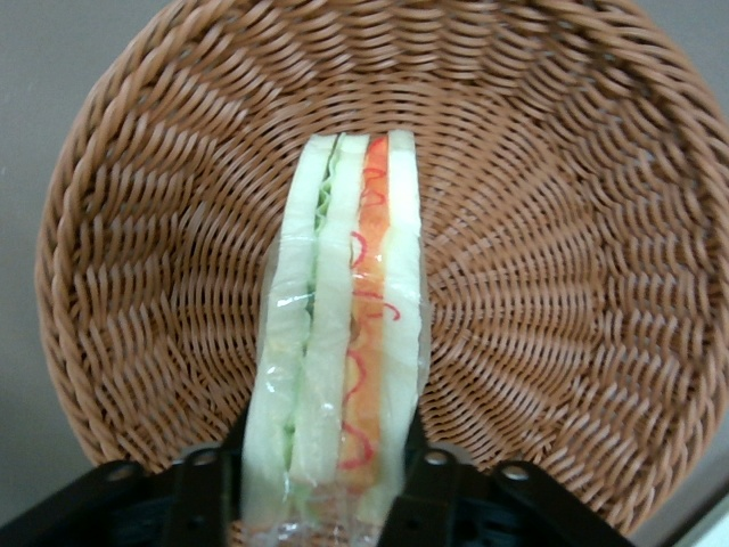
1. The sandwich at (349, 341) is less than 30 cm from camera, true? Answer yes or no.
yes
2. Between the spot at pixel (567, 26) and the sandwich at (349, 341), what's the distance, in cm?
14.2
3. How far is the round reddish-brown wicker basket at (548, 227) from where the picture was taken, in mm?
214
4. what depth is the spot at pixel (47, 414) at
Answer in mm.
244
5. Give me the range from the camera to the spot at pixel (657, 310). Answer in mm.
203
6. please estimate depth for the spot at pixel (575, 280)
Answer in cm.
21.9
